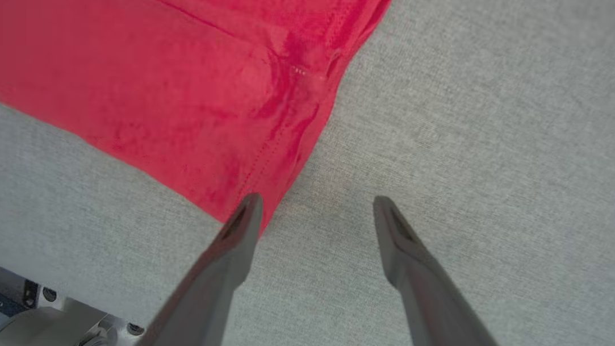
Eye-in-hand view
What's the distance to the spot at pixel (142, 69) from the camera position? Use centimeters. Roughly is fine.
13 centimeters
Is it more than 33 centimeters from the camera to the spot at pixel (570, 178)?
No
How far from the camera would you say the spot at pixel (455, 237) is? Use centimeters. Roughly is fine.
15 centimeters
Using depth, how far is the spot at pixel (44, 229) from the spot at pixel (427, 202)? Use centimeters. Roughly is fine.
22 centimeters
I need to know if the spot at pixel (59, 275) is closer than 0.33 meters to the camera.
Yes
